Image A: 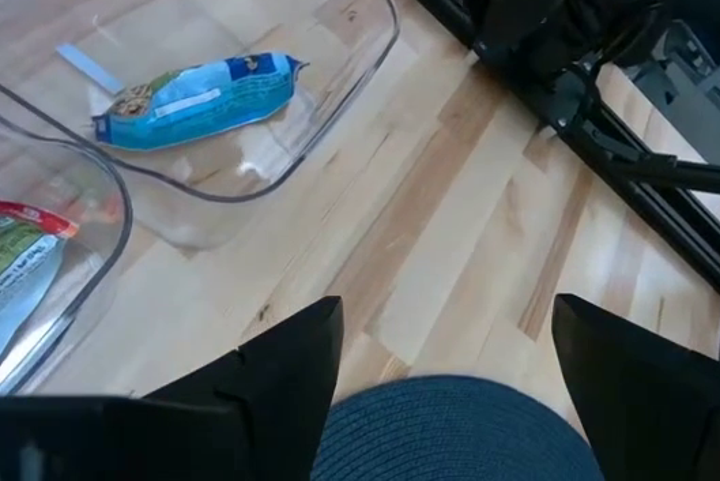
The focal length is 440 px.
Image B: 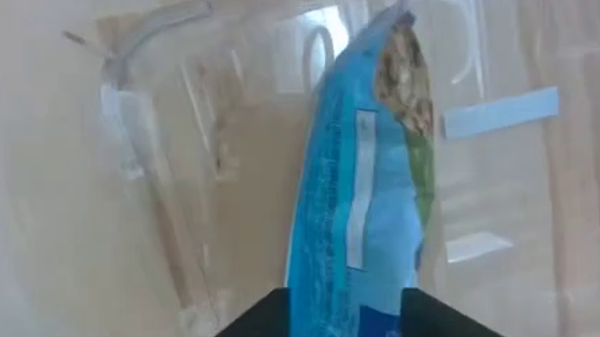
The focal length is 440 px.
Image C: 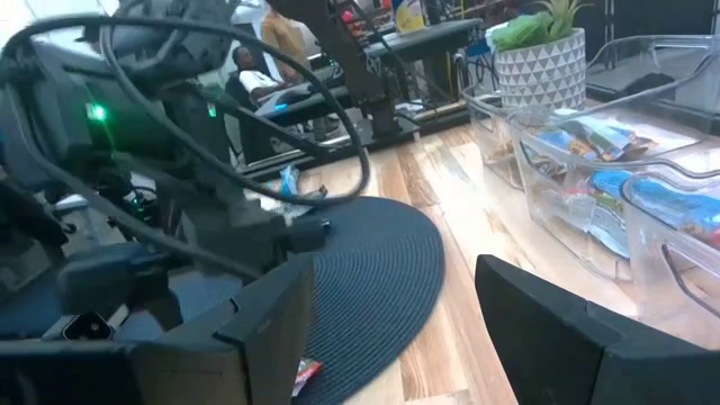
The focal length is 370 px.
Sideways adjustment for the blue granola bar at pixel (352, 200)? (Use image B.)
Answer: Right 0.2 cm.
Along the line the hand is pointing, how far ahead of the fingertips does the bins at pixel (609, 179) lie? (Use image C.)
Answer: 23.0 cm.
